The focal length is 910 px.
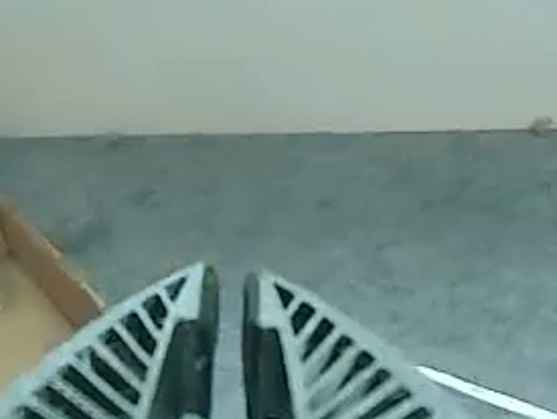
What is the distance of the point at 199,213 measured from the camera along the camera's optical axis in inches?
19.27

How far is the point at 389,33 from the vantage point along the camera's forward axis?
0.50 metres

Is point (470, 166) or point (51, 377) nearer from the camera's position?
point (51, 377)

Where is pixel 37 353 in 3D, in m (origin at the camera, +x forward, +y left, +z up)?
(0.430, 0.110, -0.065)

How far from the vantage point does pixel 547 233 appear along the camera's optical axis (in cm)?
43.5

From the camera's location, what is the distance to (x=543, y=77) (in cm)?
49.9

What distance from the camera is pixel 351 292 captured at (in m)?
0.43

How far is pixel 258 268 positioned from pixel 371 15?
156 mm

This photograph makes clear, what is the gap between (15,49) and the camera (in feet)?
1.85

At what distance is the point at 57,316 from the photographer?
1.460ft

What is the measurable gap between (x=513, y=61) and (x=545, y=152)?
0.06 metres

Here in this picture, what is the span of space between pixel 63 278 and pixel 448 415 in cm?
34.5

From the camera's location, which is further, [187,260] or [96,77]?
[96,77]

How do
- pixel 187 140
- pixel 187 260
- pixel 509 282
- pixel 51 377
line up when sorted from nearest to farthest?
pixel 51 377
pixel 509 282
pixel 187 260
pixel 187 140

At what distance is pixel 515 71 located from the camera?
501 mm

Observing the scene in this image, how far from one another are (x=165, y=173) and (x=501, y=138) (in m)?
0.19

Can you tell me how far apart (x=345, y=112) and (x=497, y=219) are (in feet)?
0.43

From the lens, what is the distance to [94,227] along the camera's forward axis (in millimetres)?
496

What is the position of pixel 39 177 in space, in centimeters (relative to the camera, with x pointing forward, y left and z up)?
(54.0, 14.1, 1.9)

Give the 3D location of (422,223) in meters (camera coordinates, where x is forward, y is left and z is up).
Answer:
(0.454, -0.071, -0.007)

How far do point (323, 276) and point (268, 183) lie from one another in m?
0.08

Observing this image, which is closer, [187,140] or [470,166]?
[470,166]

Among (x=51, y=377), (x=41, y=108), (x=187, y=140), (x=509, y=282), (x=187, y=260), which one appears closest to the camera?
(x=51, y=377)
